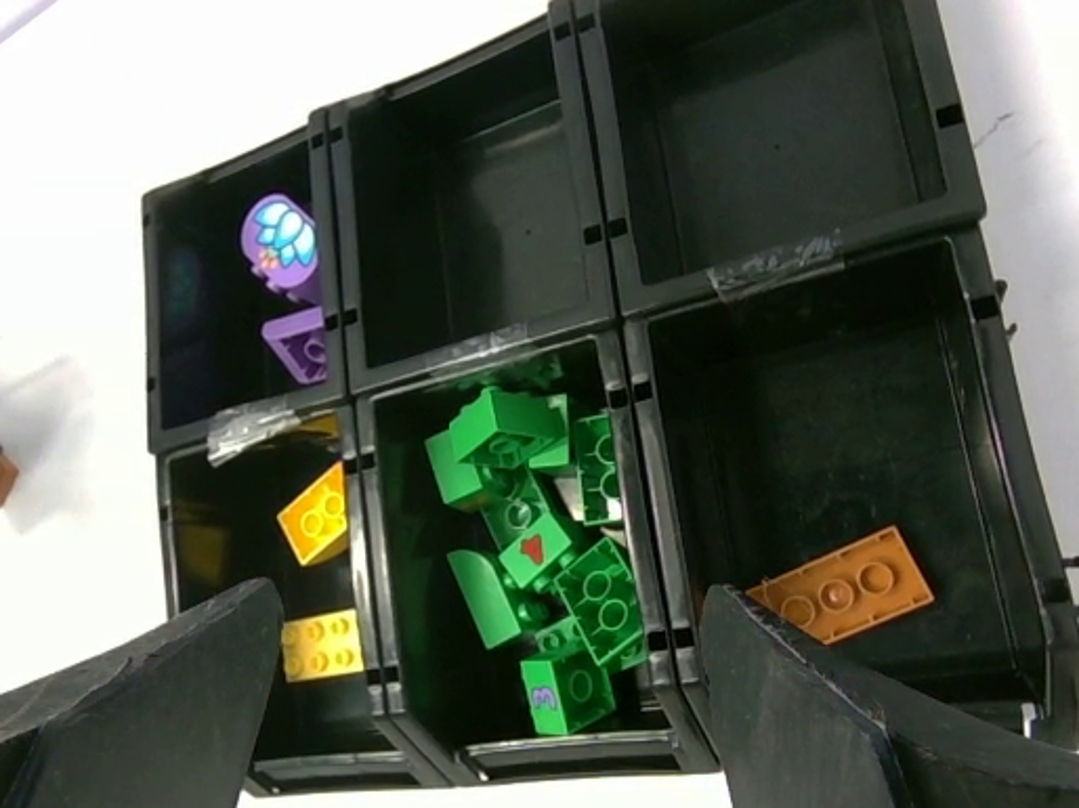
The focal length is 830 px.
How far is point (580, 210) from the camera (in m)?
0.306
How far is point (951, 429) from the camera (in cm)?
31.9
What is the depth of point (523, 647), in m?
0.381
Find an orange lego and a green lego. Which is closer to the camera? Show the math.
Orange lego: at (861, 586), depth ≈ 32.0 cm
Green lego: at (502, 613), depth ≈ 36.2 cm
Depths: 32.0 < 36.2
Answer: orange lego
